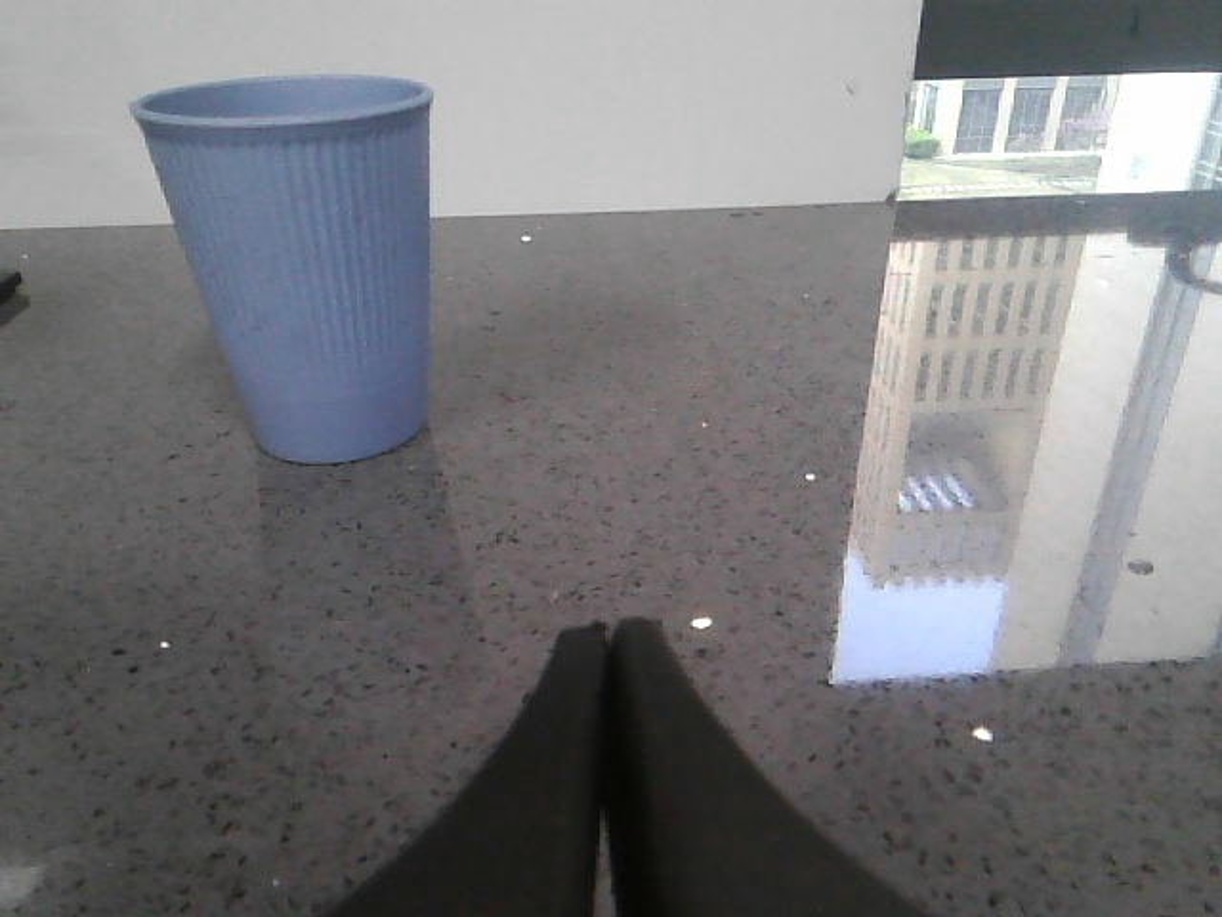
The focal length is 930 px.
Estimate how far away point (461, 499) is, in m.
0.280
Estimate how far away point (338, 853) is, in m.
0.174
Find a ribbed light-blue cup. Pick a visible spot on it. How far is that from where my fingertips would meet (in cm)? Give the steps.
Where the fingertips would meet: pixel (623, 692), depth ≈ 11.7 cm
Ribbed light-blue cup: pixel (308, 260), depth ≈ 25.6 cm
Forward = object depth - fingertip depth = 25.6 - 11.7 = 13.9 cm
Right of the fingertips ≈ -8.5 cm
Down from the fingertips ≈ -8.0 cm
Distance = √(forward² + right² + down²) = √(13.9² + (-8.5)² + (-8.0)²) = 18.2 cm
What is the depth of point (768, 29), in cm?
52.6
